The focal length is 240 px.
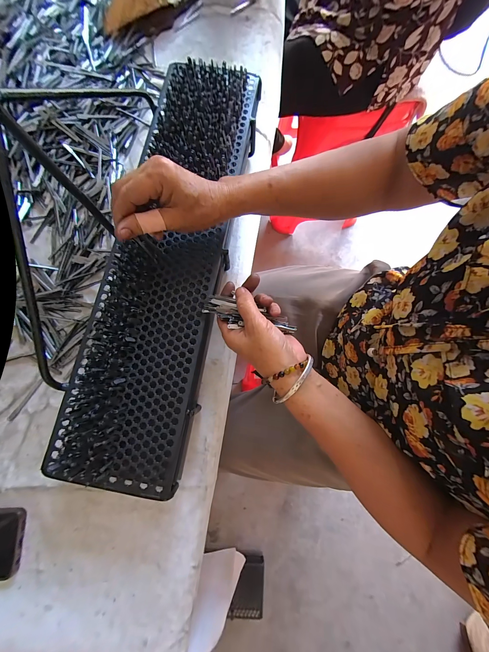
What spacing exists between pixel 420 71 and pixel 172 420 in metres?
0.921

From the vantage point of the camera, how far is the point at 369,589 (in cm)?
80.8

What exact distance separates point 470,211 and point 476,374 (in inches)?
5.18

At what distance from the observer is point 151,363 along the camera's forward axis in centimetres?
28.3

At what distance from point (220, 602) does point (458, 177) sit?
651 mm

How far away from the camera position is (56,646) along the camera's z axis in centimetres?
28.6

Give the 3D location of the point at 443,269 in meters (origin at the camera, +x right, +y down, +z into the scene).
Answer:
(0.174, -0.050, 0.207)

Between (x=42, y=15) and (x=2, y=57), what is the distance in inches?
4.81

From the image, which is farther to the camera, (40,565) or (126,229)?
(40,565)

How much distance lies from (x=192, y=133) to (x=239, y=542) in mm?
1132

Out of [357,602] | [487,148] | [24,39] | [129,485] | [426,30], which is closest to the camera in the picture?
[487,148]

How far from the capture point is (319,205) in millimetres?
292

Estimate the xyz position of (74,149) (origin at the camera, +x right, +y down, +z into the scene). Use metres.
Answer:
(-0.289, -0.300, 0.402)

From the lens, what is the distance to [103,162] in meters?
0.408

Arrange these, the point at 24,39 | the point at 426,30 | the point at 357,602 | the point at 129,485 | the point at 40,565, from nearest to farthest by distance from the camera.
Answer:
the point at 129,485
the point at 40,565
the point at 24,39
the point at 426,30
the point at 357,602

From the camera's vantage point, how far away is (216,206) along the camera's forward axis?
254 millimetres

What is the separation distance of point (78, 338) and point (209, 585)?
0.446 metres

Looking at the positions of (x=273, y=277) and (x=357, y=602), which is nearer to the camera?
(x=273, y=277)

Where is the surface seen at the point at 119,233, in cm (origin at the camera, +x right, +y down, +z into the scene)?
(-12.2, -9.0, 23.3)

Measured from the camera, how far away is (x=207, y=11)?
1.599 feet

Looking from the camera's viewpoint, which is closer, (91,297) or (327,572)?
(91,297)

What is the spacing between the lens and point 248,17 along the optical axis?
1.602 ft

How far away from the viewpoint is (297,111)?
596 millimetres
